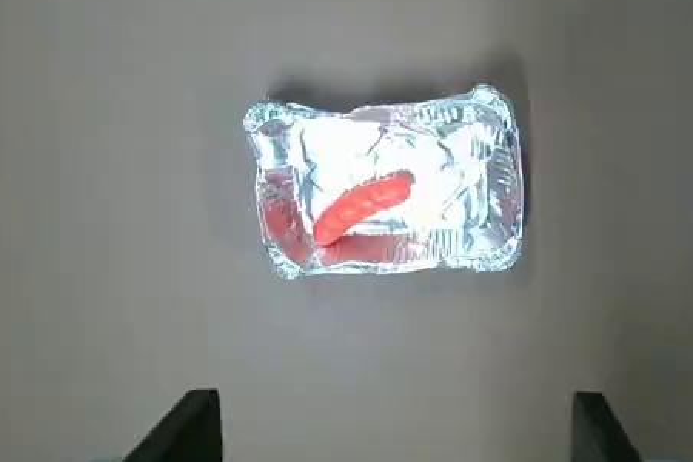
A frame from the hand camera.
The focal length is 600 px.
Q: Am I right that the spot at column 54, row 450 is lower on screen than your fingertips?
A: Yes.
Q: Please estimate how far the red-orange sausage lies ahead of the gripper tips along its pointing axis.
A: 379 mm in the pointing direction.
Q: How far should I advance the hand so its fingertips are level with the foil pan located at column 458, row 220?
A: 387 mm ahead.
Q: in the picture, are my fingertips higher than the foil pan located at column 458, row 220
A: No.
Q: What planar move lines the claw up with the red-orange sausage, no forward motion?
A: Shift it 57 mm to the left and 10 mm up.
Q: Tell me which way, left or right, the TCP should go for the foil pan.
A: I'm going with right.
